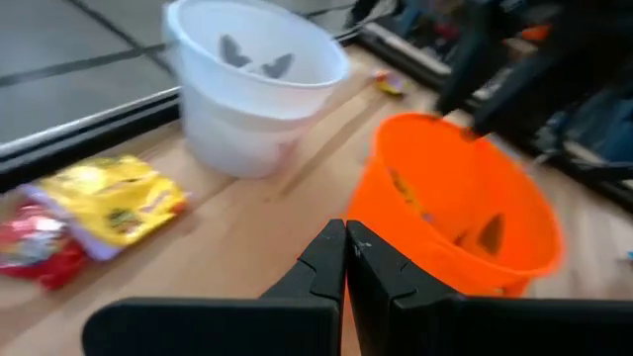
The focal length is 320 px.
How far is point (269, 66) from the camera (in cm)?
34.6
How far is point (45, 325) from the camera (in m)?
0.18
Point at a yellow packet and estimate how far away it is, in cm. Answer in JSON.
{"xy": [122, 199], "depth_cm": 23.5}
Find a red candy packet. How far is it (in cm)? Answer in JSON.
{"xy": [43, 256], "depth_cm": 19.2}
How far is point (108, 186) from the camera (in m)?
0.23
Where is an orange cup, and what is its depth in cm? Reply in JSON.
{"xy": [447, 199], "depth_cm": 30.1}
